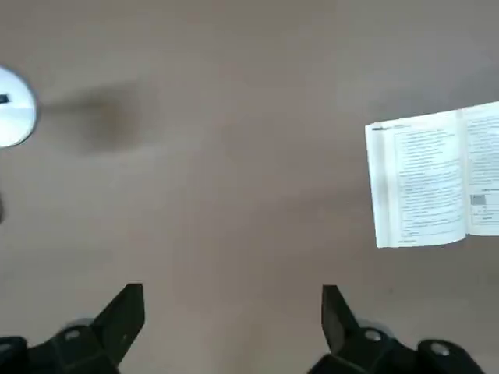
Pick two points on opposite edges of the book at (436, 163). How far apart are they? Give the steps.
True size ≈ 23.7 cm
Endpoints: (431, 113), (444, 243)
Size in the image = √((444 − 431)² + (243 − 113)²) = 131 px
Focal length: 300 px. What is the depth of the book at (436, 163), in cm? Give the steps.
Distance = focal length × true size / size in the image = 300 × 23.7 / 131 = 54.3 cm
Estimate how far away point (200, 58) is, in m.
0.53
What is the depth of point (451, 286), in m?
0.60
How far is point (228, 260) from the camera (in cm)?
59.2
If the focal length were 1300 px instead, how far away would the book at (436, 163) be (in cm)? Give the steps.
Distance = focal length × true size / size in the image = 1300 × 23.7 / 131 = 235.2 cm
